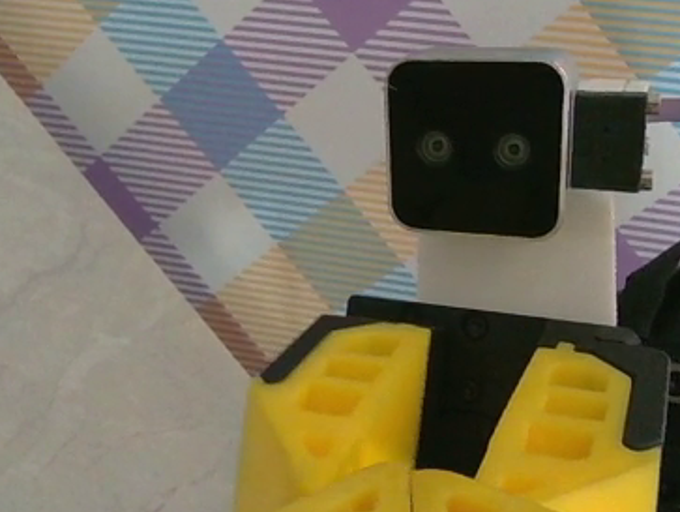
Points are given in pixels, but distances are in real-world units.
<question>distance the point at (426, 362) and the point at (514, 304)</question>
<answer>Close to 3.9 cm.</answer>
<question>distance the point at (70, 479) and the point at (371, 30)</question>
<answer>Close to 41.8 cm.</answer>
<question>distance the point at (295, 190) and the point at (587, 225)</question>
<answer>Close to 54.2 cm.</answer>
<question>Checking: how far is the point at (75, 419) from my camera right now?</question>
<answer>Depth: 52.0 cm.</answer>
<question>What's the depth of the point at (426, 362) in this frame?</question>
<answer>Close to 15.2 cm.</answer>
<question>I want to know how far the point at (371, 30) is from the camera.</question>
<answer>It's 63.5 cm away.</answer>
